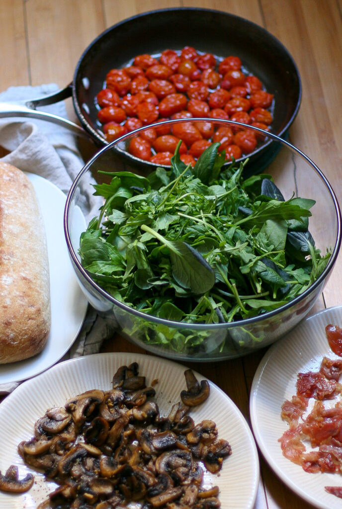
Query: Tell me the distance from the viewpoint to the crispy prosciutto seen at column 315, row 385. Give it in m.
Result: The crispy prosciutto seen at column 315, row 385 sits about 0.701 metres away.
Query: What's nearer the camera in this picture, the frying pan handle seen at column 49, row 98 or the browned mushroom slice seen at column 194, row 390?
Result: The nearer one is the browned mushroom slice.
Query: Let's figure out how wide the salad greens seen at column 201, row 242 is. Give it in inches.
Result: About 8.6 inches across.
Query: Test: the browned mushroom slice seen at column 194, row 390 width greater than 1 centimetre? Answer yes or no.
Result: yes
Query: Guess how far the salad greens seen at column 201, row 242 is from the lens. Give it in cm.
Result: That's 67.1 centimetres.
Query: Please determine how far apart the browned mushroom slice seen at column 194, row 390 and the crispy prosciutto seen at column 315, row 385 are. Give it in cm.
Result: Roughly 10.9 centimetres.
